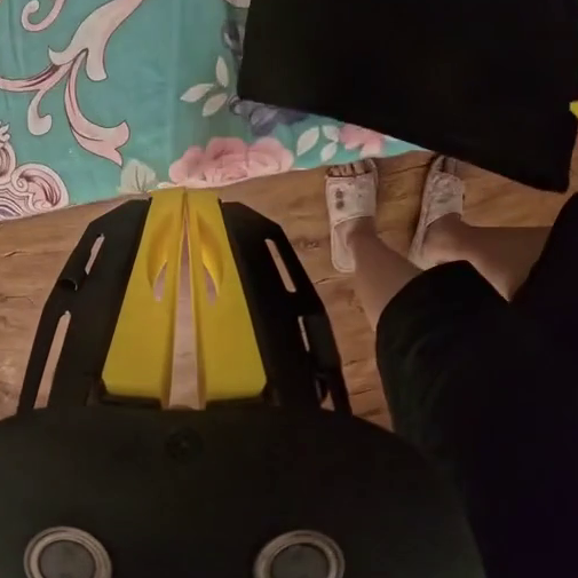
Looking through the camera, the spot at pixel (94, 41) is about 16.8 centimetres away.
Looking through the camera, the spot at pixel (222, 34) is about 18.6 centimetres away.
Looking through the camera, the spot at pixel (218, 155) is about 23.1 centimetres away.
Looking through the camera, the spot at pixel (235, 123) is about 22.1 centimetres away.
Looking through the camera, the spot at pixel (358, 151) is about 25.3 centimetres away.
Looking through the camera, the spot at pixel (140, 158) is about 22.2 centimetres away.
